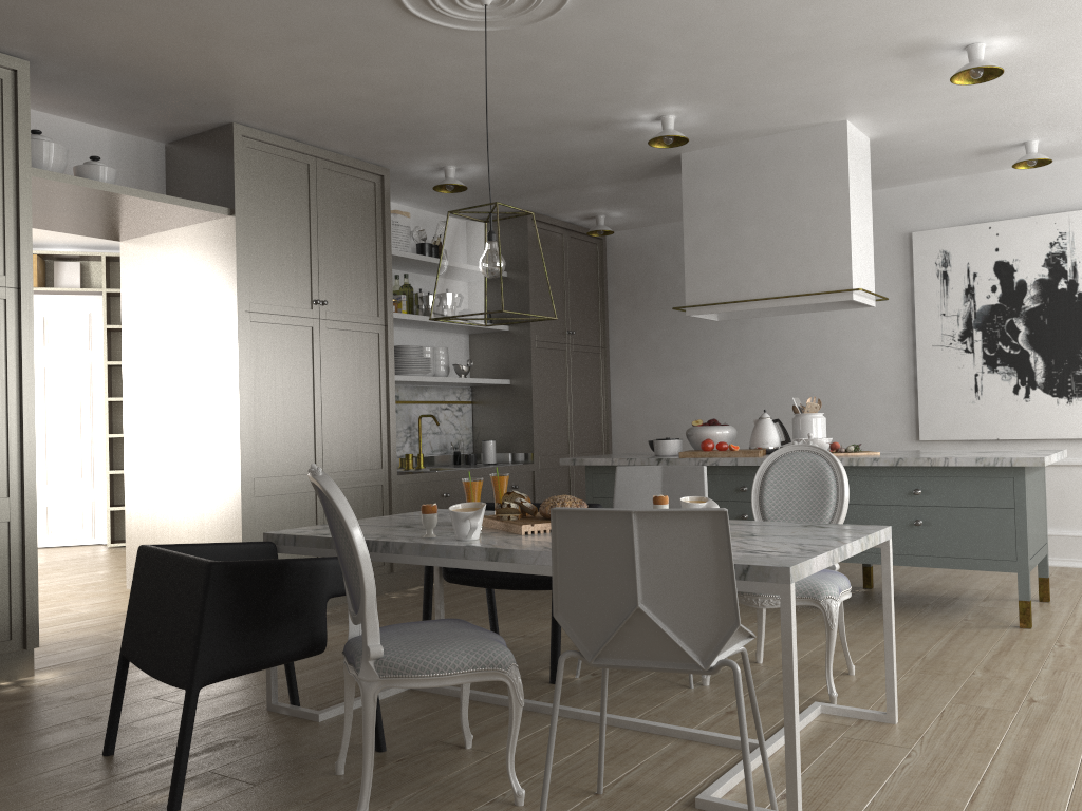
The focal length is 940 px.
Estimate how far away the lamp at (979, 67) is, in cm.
373.7
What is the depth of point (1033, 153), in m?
5.031
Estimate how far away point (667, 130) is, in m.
4.443
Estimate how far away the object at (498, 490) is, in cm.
323.6
